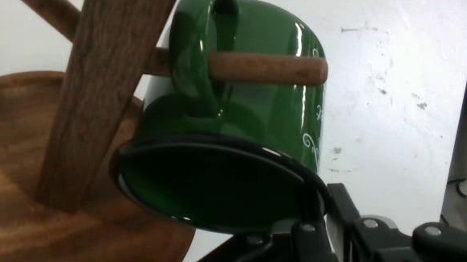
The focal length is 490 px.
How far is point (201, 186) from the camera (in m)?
0.230
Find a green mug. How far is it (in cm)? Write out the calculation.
Location: (204, 168)
Opposite edges: (201, 228), (290, 13)
Size in pixels = √((290 − 201)² + (228 − 13)²) = 233 px
True size ≈ 10.4 cm
Distance = focal length × true size / size in pixels = 490 × 10.4 / 233 = 21.9 cm
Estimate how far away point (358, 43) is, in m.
0.464
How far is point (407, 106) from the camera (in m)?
0.457
